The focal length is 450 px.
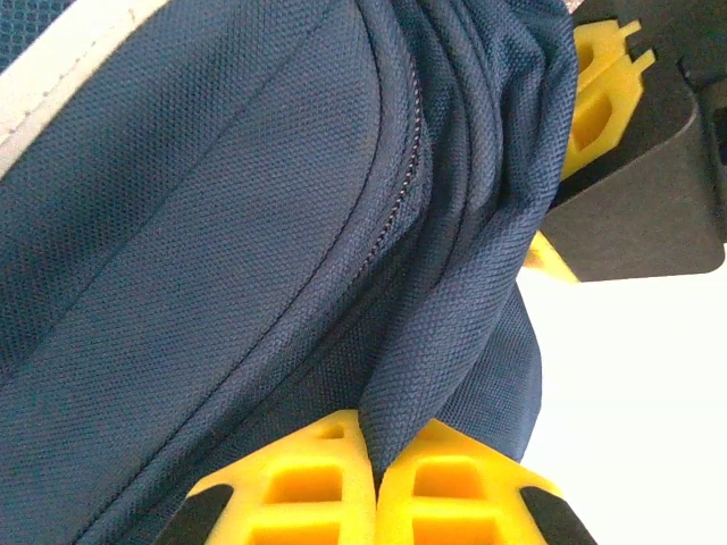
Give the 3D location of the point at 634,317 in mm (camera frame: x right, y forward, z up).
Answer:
(119, 192, -19)

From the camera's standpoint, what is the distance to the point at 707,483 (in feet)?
0.596

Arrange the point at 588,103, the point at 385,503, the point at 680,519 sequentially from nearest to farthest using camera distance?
the point at 385,503, the point at 588,103, the point at 680,519

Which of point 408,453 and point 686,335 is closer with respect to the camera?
point 408,453

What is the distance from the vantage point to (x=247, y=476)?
67mm

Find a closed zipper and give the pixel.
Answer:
[400, 195]

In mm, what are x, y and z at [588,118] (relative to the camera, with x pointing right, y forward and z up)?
(49, 95, 33)

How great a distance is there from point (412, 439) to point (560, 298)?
14.0 centimetres

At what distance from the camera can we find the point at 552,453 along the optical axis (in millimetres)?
184

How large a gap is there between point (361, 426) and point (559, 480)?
14.2 cm

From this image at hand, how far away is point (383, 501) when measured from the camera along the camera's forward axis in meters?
0.061

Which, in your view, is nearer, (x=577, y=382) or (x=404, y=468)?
(x=404, y=468)

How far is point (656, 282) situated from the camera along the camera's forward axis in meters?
0.193

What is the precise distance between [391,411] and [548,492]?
2.6 cm

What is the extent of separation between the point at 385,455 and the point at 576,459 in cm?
14.9

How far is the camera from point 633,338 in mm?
191

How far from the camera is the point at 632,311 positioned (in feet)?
0.630

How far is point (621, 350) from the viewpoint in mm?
190
